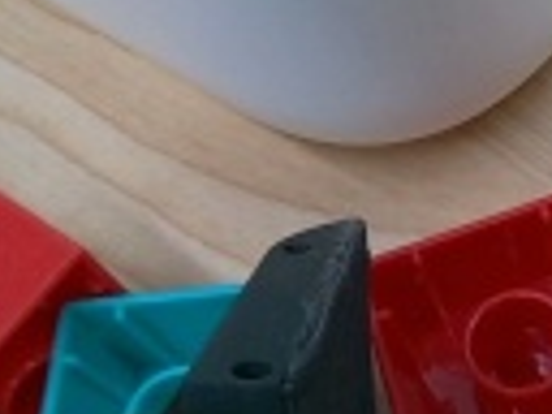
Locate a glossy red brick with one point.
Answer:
[532,368]

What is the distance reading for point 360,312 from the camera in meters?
0.096

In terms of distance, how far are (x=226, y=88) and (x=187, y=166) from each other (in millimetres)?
24

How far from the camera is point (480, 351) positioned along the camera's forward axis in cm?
9.5

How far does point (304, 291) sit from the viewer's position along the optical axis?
0.281ft

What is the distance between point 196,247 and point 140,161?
21 mm

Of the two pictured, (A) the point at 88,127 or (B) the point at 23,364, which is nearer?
(B) the point at 23,364

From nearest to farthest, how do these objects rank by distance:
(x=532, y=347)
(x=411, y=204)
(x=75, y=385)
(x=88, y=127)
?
(x=532, y=347) → (x=75, y=385) → (x=411, y=204) → (x=88, y=127)

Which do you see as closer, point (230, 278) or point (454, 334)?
point (454, 334)

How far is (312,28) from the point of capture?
11.3cm

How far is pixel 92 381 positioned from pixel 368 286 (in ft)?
0.129

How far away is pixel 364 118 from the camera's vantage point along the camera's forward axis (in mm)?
129

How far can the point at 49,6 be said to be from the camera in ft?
0.624

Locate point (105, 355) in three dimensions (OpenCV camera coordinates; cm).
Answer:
(-2.0, 1.8, 11.8)

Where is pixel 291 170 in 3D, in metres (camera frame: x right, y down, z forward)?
(0.003, -0.006, 0.152)

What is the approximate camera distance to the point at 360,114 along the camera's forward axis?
0.420 feet

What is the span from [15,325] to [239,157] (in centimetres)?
5.3

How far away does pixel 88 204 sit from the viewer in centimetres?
16.1
